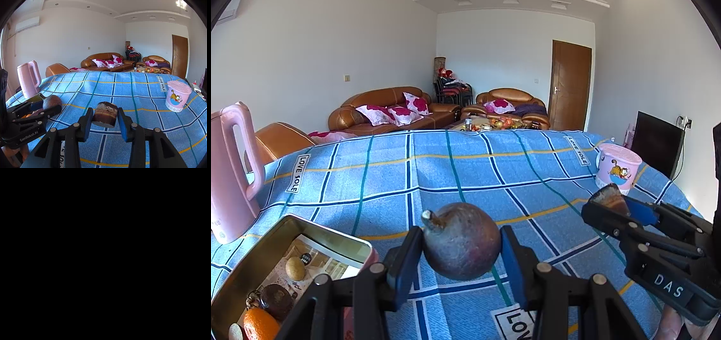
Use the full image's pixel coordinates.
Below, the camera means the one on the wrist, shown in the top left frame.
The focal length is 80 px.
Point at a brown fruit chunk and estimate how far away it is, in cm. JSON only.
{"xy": [105, 115], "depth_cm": 9.2}
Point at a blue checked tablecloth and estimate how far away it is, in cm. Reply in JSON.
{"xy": [129, 93], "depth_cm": 30.4}
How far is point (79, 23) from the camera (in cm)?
191.5
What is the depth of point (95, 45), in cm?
266.0
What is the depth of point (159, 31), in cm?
231.9
